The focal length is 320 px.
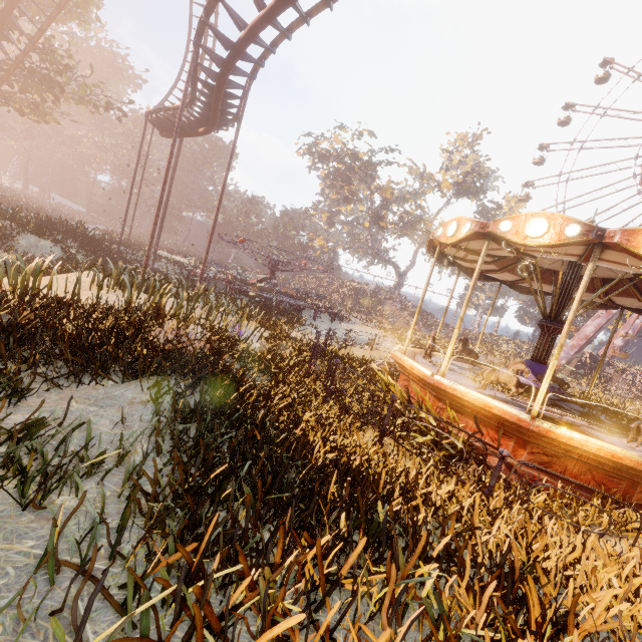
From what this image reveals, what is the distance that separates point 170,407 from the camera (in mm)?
4281

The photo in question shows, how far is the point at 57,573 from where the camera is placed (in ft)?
5.09

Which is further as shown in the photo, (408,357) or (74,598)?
(408,357)

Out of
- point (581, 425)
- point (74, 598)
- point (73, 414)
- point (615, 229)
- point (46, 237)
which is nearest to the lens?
point (74, 598)

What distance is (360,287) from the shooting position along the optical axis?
173ft

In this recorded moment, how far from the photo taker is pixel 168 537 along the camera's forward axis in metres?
1.87

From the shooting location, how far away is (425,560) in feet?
8.11

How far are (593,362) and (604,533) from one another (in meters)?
40.7

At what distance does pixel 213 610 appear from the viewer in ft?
4.56

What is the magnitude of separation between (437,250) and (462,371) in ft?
13.4

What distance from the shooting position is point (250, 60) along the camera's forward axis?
11.3 meters

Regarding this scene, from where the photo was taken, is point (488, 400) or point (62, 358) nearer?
point (62, 358)

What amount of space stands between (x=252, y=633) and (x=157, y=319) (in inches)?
247

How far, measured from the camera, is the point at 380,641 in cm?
126

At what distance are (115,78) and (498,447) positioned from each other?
9192 cm

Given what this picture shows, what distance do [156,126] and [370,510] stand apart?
2446 cm

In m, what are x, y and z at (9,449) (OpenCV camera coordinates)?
(-2.00, 0.83, 2.06)

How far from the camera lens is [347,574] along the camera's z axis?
2.26m

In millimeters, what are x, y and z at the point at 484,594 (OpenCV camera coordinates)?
(1030, 1726, 2027)

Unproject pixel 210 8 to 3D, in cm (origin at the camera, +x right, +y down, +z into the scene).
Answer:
(-356, -1003, 1030)

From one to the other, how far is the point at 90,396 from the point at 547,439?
7.42 m

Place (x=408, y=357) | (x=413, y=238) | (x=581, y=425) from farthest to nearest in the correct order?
(x=413, y=238) > (x=408, y=357) > (x=581, y=425)
